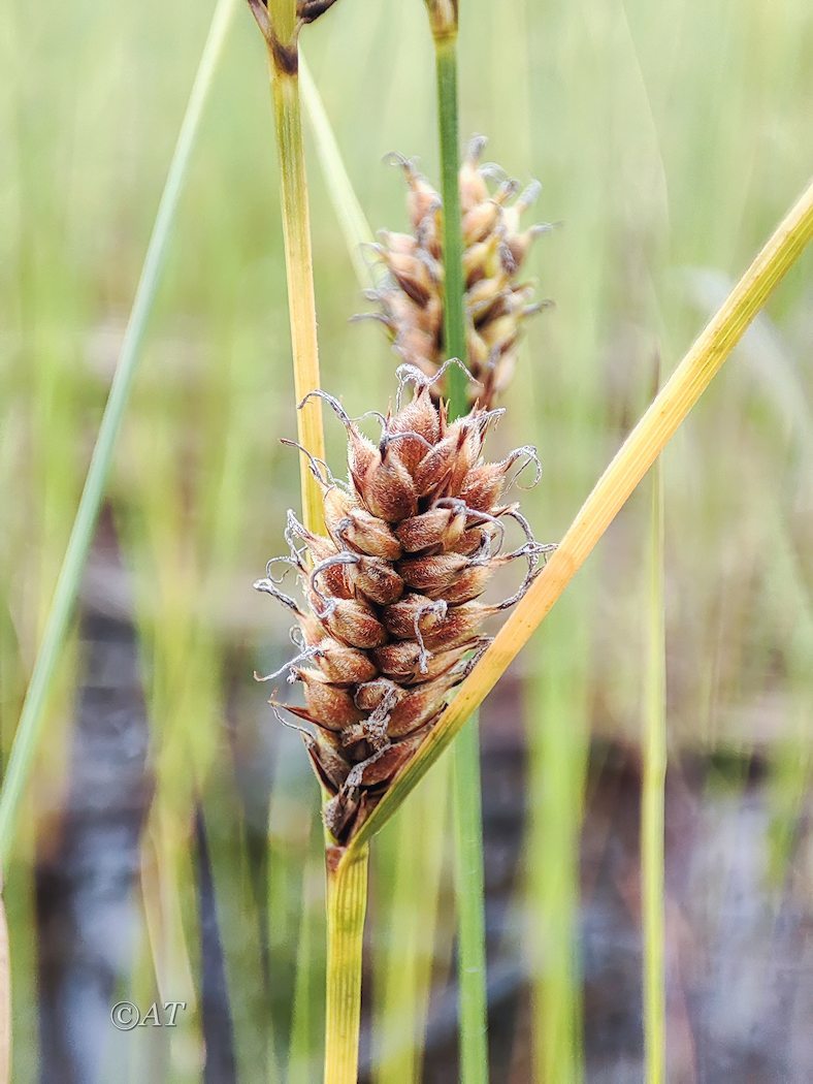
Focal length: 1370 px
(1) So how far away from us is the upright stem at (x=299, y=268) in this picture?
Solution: approximately 8.4 cm
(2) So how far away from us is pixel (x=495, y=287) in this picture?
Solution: approximately 10.7 cm
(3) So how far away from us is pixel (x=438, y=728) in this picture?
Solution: approximately 8.1 cm
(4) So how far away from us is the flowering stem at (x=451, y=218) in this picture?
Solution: approximately 9.2 cm
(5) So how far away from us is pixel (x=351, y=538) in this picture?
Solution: approximately 7.9 cm
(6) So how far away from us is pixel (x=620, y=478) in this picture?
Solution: approximately 8.1 cm
